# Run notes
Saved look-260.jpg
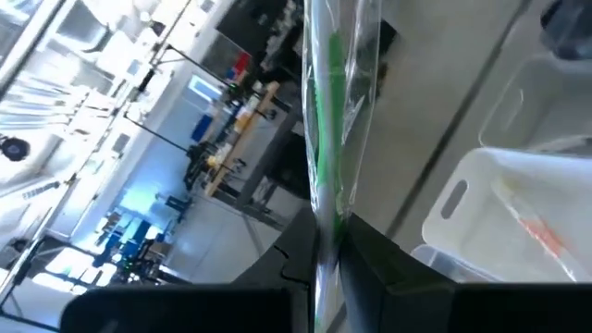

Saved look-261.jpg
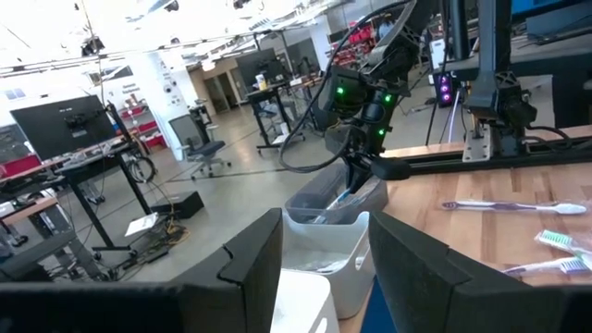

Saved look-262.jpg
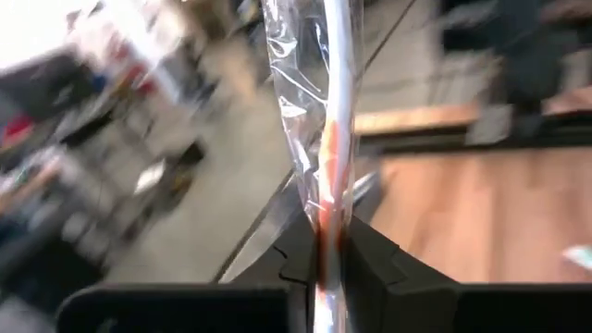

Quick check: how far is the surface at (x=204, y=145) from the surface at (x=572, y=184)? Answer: 3.69 metres or so.
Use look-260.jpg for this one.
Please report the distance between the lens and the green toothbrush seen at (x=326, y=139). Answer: 0.09 metres.
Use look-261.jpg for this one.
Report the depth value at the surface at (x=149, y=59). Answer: I'd estimate 4.91 metres.
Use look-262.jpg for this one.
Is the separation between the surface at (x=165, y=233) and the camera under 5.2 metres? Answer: Yes.
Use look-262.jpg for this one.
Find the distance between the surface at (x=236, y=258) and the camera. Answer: Its depth is about 1.88 metres.
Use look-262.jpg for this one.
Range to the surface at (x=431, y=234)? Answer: The camera is 0.45 metres from the surface at (x=431, y=234).
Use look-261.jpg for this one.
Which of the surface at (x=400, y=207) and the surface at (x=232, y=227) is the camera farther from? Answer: The surface at (x=232, y=227) is further away.
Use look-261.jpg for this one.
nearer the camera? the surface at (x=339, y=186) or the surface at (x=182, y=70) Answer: The surface at (x=339, y=186) is closest.
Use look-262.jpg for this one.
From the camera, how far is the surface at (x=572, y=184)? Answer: About 0.41 metres from the camera.
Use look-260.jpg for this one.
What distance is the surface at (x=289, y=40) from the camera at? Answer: About 3.07 metres from the camera.
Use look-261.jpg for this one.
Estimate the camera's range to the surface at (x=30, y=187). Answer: I'd say 2.42 metres.
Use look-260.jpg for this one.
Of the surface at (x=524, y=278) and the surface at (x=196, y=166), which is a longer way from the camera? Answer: The surface at (x=196, y=166) is further.
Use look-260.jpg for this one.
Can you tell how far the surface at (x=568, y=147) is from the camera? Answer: 0.34 metres or so.
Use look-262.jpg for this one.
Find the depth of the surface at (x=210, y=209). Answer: Its depth is about 2.51 metres.
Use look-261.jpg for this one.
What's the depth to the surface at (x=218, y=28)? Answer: That's 5.24 metres.
